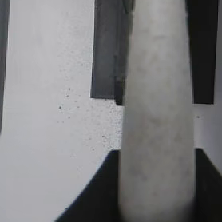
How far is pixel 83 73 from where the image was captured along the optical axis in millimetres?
251

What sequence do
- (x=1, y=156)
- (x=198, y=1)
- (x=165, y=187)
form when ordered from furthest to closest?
(x=1, y=156)
(x=198, y=1)
(x=165, y=187)

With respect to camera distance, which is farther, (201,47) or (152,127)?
(201,47)

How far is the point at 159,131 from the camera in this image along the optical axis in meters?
0.09

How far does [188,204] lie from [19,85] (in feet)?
0.61

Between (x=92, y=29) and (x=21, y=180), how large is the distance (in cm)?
10.5

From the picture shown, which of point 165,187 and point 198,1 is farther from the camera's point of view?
point 198,1

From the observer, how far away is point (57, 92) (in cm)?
25.3

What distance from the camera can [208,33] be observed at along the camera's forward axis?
0.24 meters

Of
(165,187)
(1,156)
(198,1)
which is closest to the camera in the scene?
(165,187)

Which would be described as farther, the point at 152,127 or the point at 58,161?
the point at 58,161

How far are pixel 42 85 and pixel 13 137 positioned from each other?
37mm

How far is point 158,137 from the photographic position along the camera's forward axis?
0.298 ft

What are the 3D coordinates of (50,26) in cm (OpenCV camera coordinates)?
(-3.7, -5.3, 25.2)

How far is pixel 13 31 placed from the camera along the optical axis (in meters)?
0.26

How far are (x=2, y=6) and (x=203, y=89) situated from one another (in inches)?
5.29

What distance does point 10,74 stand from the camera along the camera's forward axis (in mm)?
257

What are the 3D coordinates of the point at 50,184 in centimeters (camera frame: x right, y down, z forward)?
(-3.7, 4.6, 25.6)

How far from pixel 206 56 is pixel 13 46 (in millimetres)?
121

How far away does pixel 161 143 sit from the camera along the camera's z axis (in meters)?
0.09

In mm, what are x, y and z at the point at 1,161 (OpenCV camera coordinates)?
(-68, 31, 259)

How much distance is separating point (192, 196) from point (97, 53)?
166mm

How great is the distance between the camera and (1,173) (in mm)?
260
